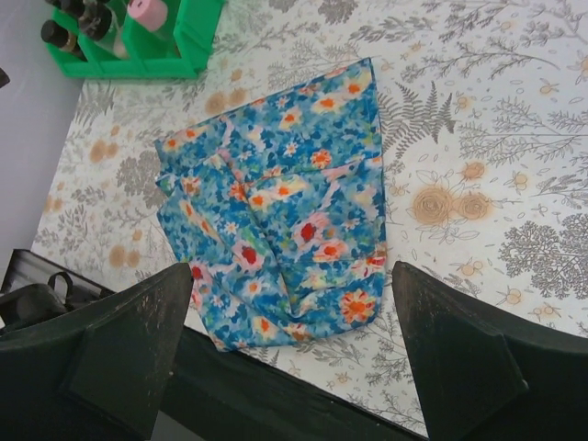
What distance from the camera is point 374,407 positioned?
387 mm

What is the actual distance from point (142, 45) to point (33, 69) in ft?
0.915

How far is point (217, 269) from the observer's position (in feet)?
1.541

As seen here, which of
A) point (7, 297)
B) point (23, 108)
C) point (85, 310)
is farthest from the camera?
point (23, 108)

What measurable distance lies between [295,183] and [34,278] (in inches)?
23.13

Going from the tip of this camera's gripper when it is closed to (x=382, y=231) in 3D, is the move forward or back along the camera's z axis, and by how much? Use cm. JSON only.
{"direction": "forward", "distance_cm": 26.0}

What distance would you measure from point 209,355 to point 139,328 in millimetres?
428

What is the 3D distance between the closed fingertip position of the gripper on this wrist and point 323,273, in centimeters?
28.9

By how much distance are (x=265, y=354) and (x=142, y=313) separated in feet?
1.249

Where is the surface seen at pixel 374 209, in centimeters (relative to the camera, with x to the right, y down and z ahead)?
(9.2, -1.8, 41.6)

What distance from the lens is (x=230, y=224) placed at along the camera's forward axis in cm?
46.5

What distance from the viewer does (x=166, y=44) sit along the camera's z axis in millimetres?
633

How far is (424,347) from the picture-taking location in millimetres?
113

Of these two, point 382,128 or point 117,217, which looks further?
point 117,217

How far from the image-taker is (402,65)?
441 mm

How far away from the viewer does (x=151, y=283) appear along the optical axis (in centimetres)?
11.3

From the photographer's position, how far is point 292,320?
0.411 metres

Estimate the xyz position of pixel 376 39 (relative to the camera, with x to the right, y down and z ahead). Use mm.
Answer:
(106, -239, 463)

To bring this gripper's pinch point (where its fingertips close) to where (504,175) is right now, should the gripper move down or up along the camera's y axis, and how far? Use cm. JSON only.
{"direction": "up", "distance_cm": 7.0}

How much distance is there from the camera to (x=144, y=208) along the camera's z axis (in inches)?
23.52

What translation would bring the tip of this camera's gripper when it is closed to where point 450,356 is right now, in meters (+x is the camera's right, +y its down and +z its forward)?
(0.043, 0.016, -0.055)

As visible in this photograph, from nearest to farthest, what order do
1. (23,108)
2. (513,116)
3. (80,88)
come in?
(513,116) → (23,108) → (80,88)

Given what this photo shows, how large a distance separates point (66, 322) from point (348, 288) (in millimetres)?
339

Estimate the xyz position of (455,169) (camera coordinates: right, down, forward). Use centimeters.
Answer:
(17.6, -6.0, 39.3)

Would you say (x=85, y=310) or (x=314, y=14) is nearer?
(x=85, y=310)

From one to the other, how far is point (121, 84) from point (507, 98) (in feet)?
2.138

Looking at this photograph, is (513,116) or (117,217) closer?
(513,116)
